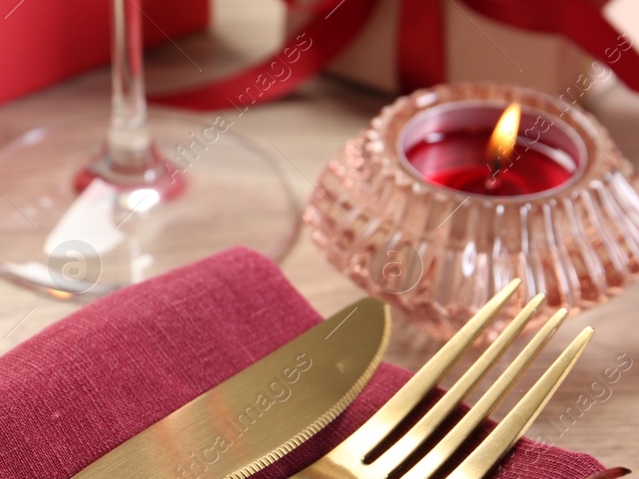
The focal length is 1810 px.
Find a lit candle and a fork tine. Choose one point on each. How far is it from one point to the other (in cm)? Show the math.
Lit candle: at (491, 149), depth ≈ 37.4 cm
Fork tine: at (507, 432), depth ≈ 32.4 cm
Difference across the image ≈ 5.8 cm
Depth difference = 37.4 − 32.4 = 5.0 cm
Total distance = √(difference across the image² + depth difference²) = √(5.8² + 5.0²) = 7.7 cm
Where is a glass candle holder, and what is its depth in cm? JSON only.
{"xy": [476, 222], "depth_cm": 37.3}
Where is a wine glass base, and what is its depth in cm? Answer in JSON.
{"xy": [122, 218], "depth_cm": 43.8}
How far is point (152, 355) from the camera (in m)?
0.334
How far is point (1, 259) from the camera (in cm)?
41.7
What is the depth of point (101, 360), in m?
0.330
